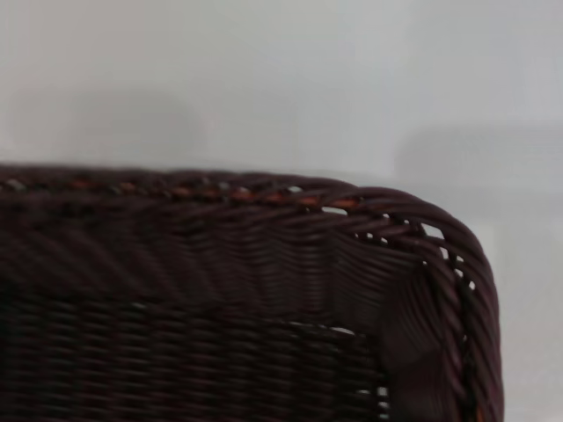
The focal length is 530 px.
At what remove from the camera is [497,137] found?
12.56 inches

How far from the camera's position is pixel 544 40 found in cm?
32.6

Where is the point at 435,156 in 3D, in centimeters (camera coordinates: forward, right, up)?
(31.8, 8.8, 3.3)

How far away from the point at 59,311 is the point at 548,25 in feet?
1.105

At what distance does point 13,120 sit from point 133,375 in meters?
0.174

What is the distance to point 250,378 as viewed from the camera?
0.979ft

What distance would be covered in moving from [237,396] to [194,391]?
0.024m

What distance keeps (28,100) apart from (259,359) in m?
0.215

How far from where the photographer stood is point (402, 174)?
1.037 feet

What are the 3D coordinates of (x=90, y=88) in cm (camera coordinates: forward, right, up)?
(33.7, -12.4, 7.8)

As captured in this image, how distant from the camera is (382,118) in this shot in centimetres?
32.4

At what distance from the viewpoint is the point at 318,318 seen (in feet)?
1.004

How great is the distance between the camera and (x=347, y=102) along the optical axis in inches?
12.89

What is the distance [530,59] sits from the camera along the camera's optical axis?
0.326 m

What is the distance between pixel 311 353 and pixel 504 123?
0.581 feet

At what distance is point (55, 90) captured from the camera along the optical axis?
338 mm

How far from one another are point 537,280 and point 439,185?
76 millimetres

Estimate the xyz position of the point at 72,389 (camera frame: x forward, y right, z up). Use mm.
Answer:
(299, -120, -99)
